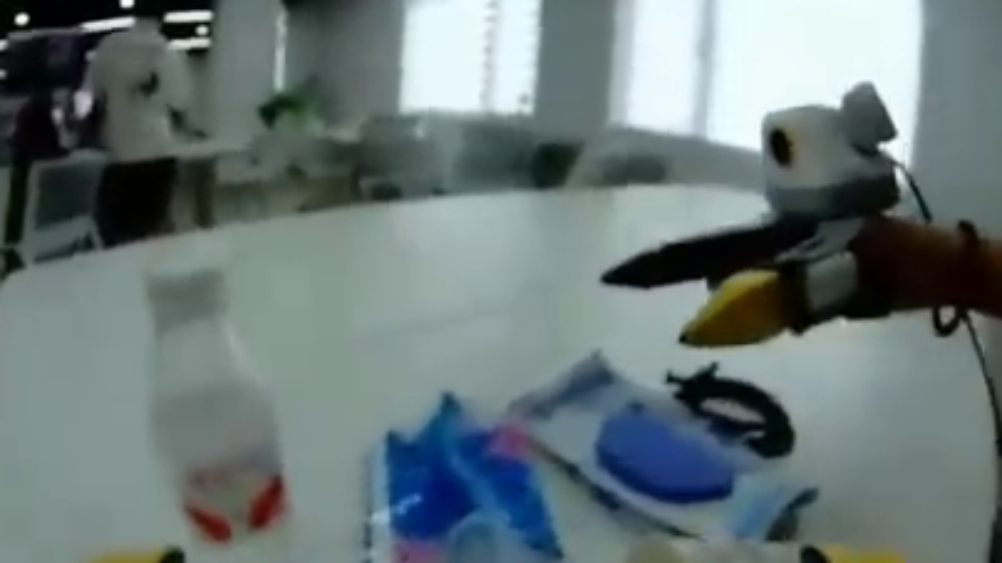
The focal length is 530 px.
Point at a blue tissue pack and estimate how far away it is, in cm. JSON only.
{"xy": [472, 492], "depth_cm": 26.1}
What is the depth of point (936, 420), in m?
0.40
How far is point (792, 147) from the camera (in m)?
0.24
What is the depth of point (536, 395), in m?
0.40
